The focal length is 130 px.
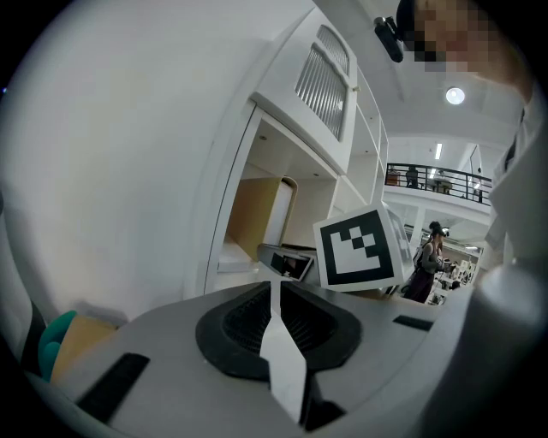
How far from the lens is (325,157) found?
0.269 metres

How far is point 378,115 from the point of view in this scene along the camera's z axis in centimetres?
54.3

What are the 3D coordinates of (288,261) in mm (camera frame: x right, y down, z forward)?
(15, 51, 148)

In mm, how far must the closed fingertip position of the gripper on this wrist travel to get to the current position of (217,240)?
111

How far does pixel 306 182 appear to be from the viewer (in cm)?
40.9

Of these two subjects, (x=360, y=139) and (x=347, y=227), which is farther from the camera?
(x=360, y=139)

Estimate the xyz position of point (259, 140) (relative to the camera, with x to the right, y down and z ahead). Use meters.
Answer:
(-0.033, -0.160, 0.241)

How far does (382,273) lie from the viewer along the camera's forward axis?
6.9 centimetres

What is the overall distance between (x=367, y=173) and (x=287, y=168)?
52.3cm

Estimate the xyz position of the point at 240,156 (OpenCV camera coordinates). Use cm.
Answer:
(-4.9, -8.7, 16.6)

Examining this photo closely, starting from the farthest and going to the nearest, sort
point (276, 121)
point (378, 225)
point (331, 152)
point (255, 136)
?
1. point (331, 152)
2. point (255, 136)
3. point (276, 121)
4. point (378, 225)

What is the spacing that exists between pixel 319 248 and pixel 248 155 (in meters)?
0.328

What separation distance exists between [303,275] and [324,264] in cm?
3.2

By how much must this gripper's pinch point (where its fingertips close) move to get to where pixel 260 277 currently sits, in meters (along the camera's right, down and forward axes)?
(-0.066, 0.187, 0.385)

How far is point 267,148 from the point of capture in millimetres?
269

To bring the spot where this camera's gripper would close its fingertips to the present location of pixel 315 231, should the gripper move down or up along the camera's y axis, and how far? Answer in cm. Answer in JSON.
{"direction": "up", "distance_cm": 4.1}

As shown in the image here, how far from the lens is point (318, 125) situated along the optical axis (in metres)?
0.221

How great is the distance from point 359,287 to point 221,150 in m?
0.210

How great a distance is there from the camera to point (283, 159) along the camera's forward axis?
12.12 inches

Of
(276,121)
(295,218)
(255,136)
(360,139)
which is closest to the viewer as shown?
(276,121)

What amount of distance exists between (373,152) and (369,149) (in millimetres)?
36

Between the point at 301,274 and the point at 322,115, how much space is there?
309 millimetres

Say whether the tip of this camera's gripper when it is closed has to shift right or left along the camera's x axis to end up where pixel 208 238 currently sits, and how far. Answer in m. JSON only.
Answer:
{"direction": "left", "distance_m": 0.098}

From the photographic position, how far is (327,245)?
105 mm

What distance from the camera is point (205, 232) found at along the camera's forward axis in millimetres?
159

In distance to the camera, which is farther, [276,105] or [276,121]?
[276,121]

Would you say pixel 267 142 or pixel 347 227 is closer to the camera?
pixel 347 227
